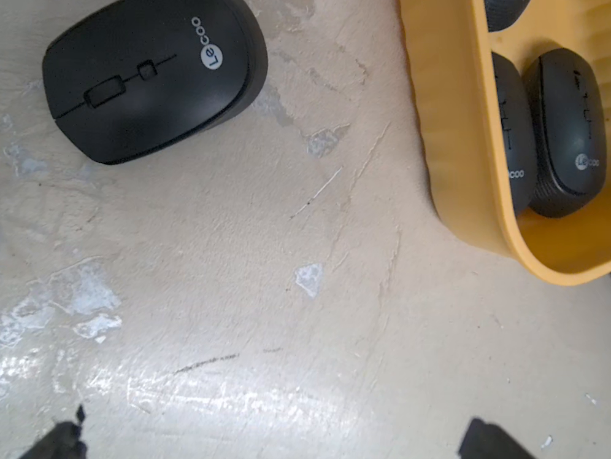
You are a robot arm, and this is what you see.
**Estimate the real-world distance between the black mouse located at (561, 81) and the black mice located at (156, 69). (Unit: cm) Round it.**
About 23 centimetres, straight-line.

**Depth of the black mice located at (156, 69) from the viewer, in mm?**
Approximately 166 millimetres.

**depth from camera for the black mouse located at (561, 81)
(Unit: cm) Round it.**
Roughly 25 centimetres from the viewpoint.

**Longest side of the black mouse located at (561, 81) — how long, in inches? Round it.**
Around 4 inches long.

